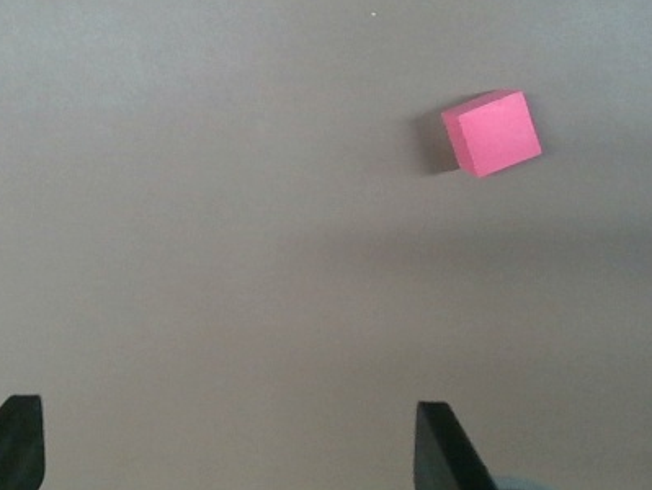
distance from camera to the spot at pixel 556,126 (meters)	0.624
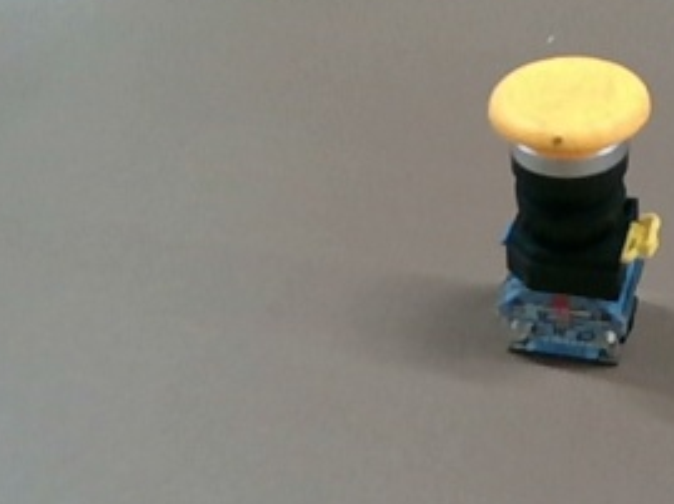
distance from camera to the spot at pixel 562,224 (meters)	0.236
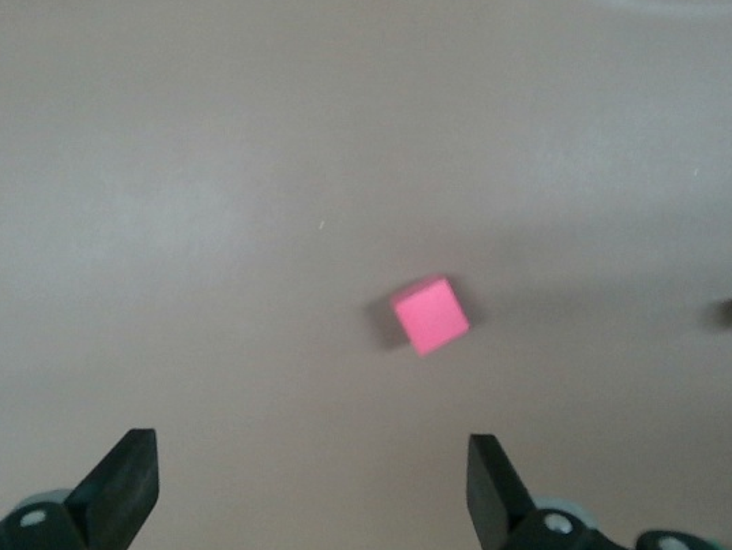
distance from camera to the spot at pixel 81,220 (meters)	0.586
